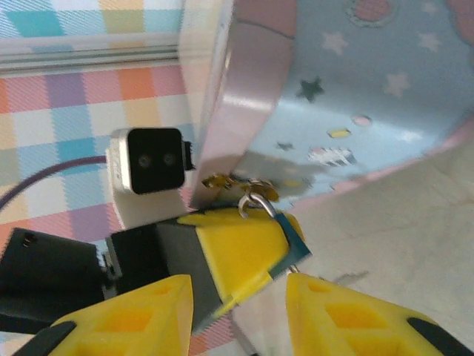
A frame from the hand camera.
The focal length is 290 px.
Question: Is the hasp at column 222, row 180's pixel column index in the image higher than the padlock at column 295, row 251's?
Answer: no

Question: If the hasp at column 222, row 180 tows the padlock at column 295, row 251 behind it, which way is the pair heading in the image, right or left?
Answer: left

